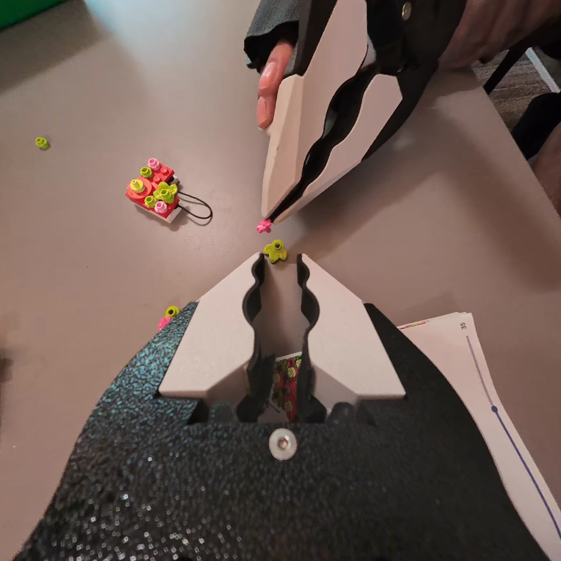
How far off is the spot at pixel <318, 173> from whoever took this picture in millimetres?
about 128mm
Give the depth of the spot at pixel <180, 225> relative to the camera. In millimetres, please.
about 162mm
Distance from camera: which is greater, the spot at pixel <420, 67> or the spot at pixel <133, 58>?
the spot at pixel <133, 58>
Which is closer to where the photo was taken from, the spot at pixel <455, 91> or the spot at pixel <497, 283>?
the spot at pixel <497, 283>
